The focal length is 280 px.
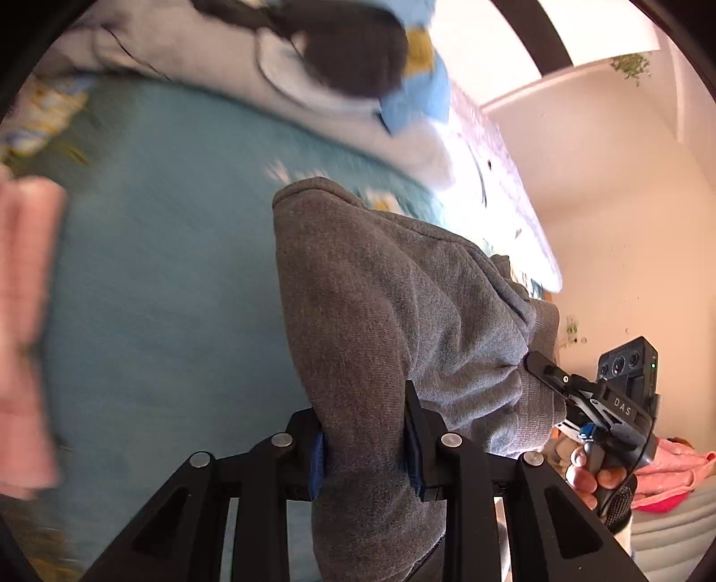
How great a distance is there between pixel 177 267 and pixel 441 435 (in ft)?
0.82

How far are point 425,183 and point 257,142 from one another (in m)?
0.32

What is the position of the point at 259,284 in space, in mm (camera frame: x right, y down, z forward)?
(-104, -24, 269)

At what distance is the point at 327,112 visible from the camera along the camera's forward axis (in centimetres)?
32.0

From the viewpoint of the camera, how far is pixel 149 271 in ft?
0.64

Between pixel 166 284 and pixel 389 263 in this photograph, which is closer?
pixel 389 263

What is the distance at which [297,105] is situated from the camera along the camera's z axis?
0.952 feet

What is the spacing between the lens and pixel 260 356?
9.92 inches

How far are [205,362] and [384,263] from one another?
19.2 cm

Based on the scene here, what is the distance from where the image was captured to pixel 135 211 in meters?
0.19

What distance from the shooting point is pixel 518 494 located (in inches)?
2.21

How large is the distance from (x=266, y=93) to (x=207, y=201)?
0.16 meters

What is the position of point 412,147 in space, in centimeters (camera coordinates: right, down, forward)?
(9.9, -30.2, 45.1)

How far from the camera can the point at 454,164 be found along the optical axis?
555 mm

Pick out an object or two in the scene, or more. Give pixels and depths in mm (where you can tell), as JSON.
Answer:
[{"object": "grey knitted sweater", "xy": [380, 291], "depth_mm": 111}, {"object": "pink folded garment", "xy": [22, 313]}, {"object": "teal flowered blanket", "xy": [156, 291], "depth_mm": 196}]

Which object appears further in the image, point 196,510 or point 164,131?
point 164,131

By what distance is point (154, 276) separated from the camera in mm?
197

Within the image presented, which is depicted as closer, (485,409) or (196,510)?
(196,510)
